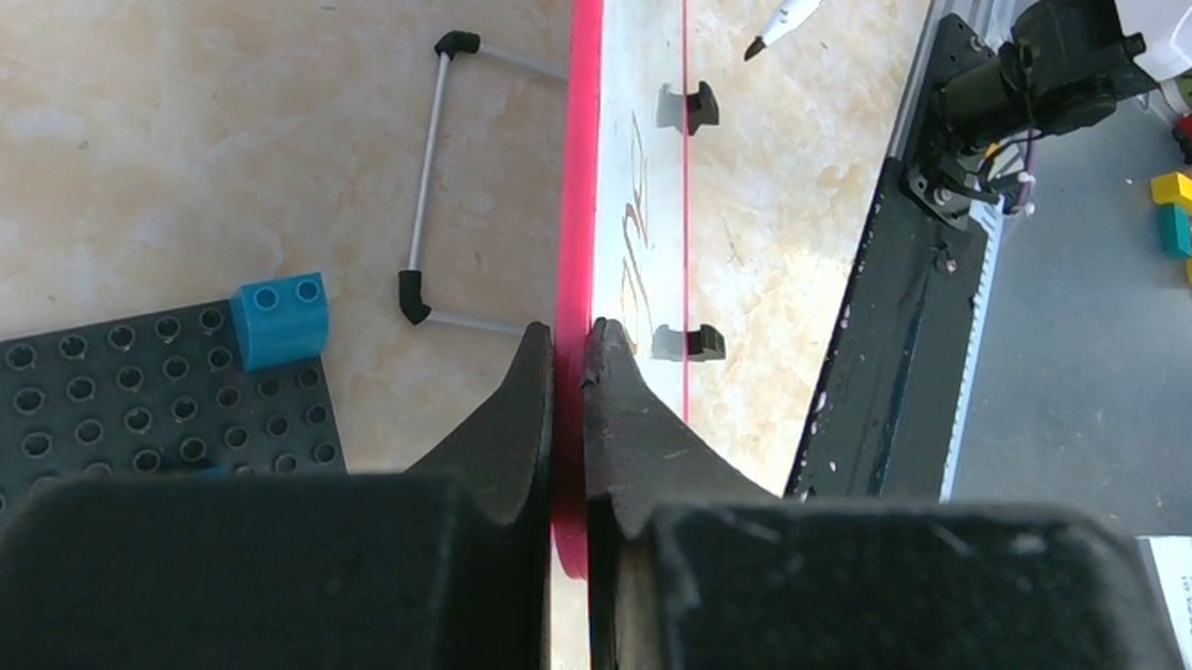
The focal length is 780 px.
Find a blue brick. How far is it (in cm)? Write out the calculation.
Pixel: (280, 310)
Opposite edges: (235, 330), (326, 312)
Apparent size = √((326 − 235)² + (330 − 312)²) = 93 px
Physical size ≈ 3.5 cm
Distance from the camera = focal length × physical size ÷ apparent size = 780 × 3.5 ÷ 93 = 29.4 cm
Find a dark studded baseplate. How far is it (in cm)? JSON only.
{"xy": [128, 396], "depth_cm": 29.2}
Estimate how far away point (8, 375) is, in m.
0.28
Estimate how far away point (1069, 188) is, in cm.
70.3
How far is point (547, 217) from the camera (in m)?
0.42
